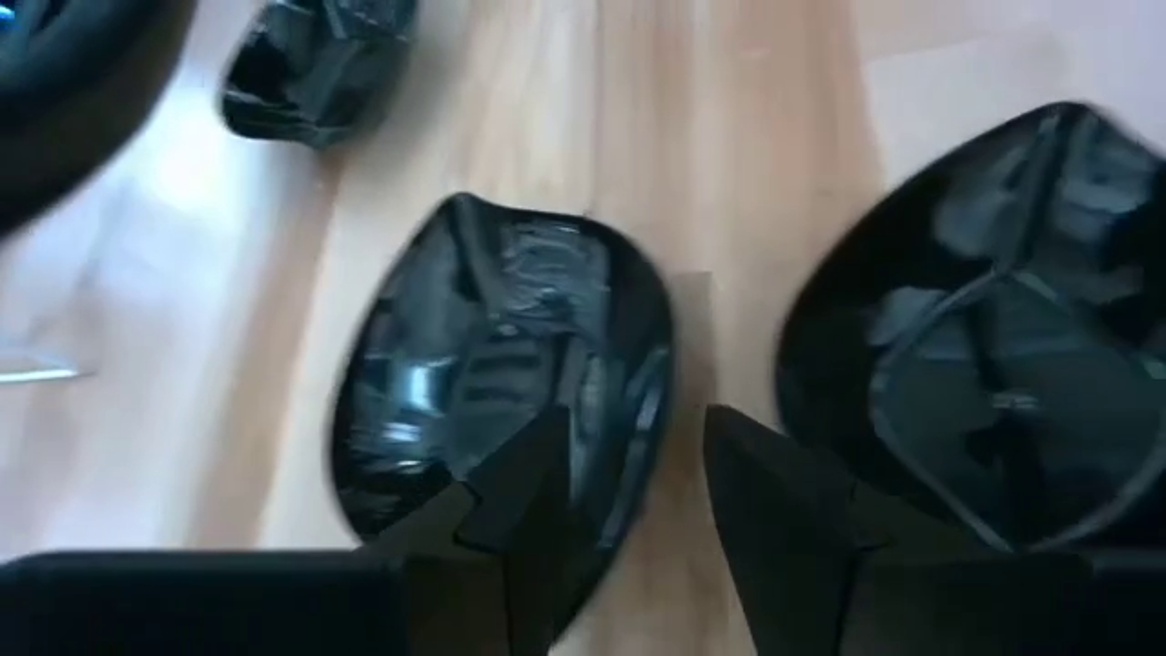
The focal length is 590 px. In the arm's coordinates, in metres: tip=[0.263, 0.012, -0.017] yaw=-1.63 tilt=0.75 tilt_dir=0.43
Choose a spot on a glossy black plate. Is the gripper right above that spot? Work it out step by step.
Glossy black plate: pixel (520, 321)
Spot straight below the gripper: (645, 437)
Offset right in the picture: about -0.028 m
Offset up in the picture: about 0.027 m
Picture right, in the arm's axes = (cos(yaw), sin(yaw)) = (cos(-1.63), sin(-1.63)) = (-0.059, -0.998)
Picture up, in the arm's axes = (-sin(yaw), cos(yaw)) = (0.998, -0.059)
Move = offset right * picture right + offset up * picture up = -0.028 * (-0.059, -0.998) + 0.027 * (0.998, -0.059) = (0.029, 0.026) m
New position = tip + move = (0.263, 0.012) + (0.029, 0.026) = (0.292, 0.038) m
Distance to move = sqrt(0.029^2 + 0.026^2) = 0.039 m
Lined up (within 0.02 m)? 0.039 >= 0.02, so no
